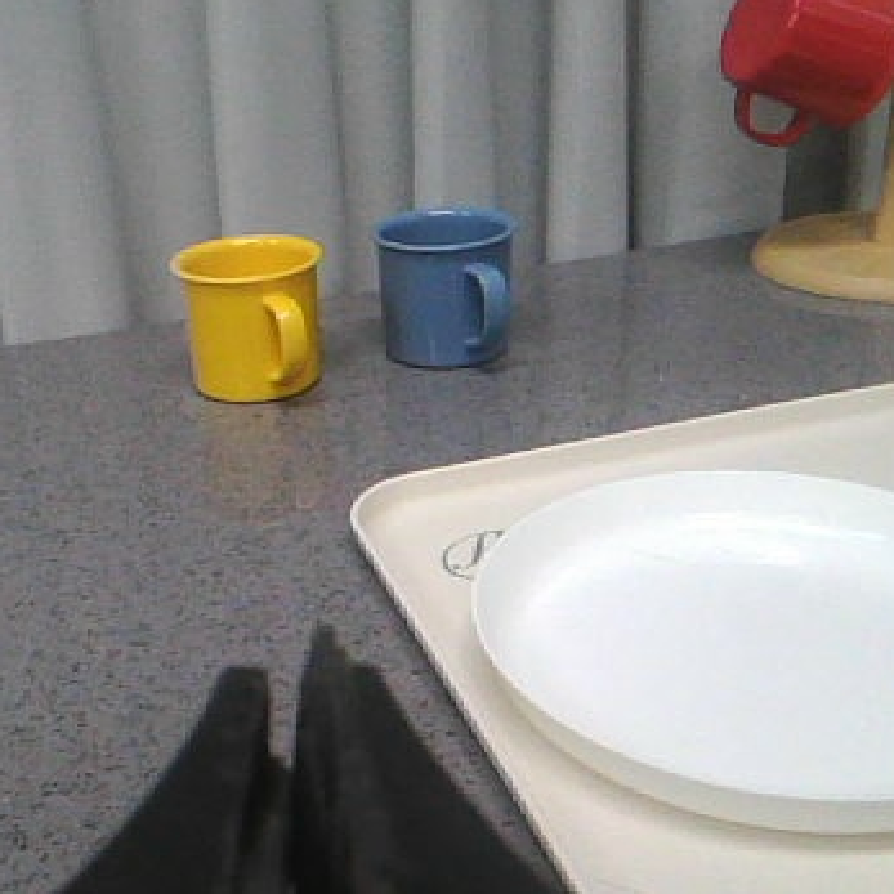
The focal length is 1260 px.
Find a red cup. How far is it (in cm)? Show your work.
Location: (815, 37)
Endpoints: (725, 38), (892, 83)
Size in pixels = sqrt((892 - 725)^2 + (83 - 38)^2) = 173 px
Actual size ≈ 9.0 cm
Depth = focal length * actual size / size in pixels = 1260 * 9.0 / 173 = 65.5 cm
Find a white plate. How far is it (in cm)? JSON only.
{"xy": [794, 653], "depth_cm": 40.5}
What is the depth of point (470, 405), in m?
0.62
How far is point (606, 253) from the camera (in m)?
0.82
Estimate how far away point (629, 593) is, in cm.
44.4
